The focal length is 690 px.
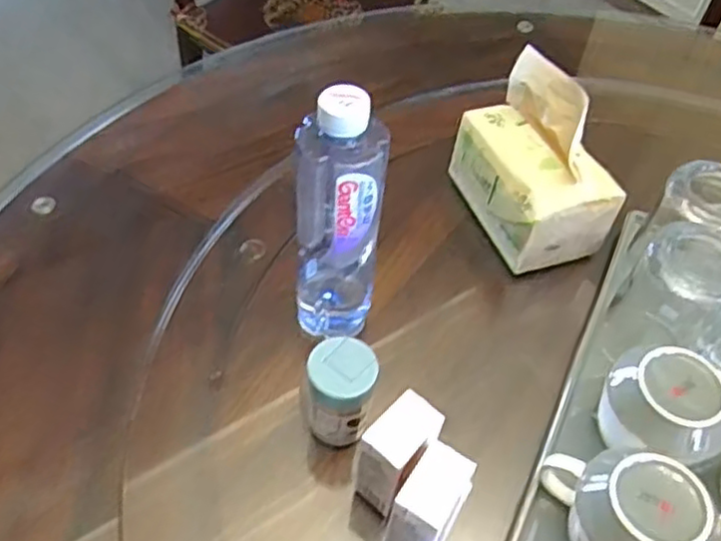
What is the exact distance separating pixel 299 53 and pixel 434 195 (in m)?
0.34

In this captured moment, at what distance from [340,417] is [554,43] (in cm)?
78.6

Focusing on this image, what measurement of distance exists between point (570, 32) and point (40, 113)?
155.1 centimetres

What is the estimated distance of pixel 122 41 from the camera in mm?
2222

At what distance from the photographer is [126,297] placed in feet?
2.27

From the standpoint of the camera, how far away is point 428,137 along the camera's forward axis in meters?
0.76

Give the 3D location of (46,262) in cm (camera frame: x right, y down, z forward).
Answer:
(-33.5, -0.9, 72.5)

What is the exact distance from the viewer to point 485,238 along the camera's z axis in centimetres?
68.9

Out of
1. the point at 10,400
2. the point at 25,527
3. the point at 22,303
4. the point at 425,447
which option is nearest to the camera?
the point at 425,447

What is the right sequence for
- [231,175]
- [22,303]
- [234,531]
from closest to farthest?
[234,531] < [22,303] < [231,175]

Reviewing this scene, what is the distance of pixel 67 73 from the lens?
203.6cm

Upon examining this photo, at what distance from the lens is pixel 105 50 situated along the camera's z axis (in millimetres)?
2162

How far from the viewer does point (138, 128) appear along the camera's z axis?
85.4 cm

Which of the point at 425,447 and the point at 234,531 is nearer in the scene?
the point at 425,447

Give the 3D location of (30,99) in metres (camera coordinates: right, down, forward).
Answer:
(-0.945, -0.490, 1.945)

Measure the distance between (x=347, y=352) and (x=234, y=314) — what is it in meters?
0.16

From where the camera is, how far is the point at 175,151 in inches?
32.86

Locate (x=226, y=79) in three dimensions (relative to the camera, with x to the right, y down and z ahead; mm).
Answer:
(-178, -254, 913)

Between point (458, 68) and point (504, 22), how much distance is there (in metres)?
0.16

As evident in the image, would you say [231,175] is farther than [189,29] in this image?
No

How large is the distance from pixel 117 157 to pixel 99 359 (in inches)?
11.11

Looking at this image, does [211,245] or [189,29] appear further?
[189,29]

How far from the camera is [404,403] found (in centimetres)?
46.7
